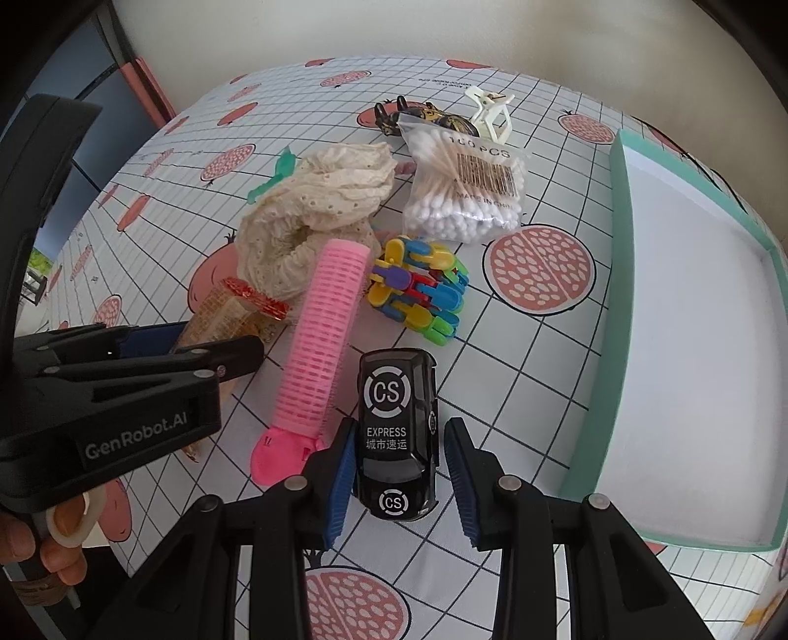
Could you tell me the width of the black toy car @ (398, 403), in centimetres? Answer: 3.1 cm.
